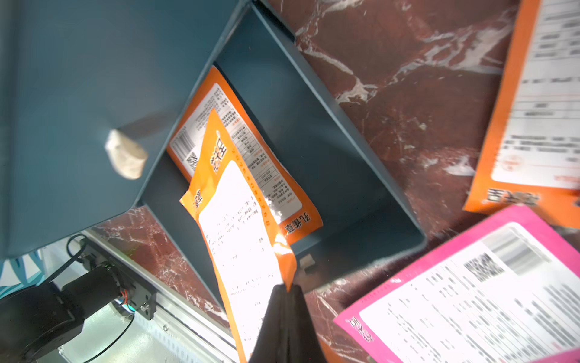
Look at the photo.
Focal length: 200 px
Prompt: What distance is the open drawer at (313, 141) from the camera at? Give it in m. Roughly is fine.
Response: The distance from the camera to the open drawer at (313, 141) is 0.18 m.

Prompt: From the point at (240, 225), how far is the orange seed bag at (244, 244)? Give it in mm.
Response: The estimated distance from the orange seed bag at (244, 244) to the point at (240, 225) is 10 mm.

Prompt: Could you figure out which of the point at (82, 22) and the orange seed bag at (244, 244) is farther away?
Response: Of the point at (82, 22) and the orange seed bag at (244, 244), the one with the larger depth is the orange seed bag at (244, 244).

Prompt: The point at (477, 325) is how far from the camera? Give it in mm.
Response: From the lens, the point at (477, 325) is about 160 mm away.

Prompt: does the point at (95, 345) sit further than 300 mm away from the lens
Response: Yes

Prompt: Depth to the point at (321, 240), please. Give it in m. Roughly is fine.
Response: The z-distance from the camera to the point at (321, 240) is 0.20 m.

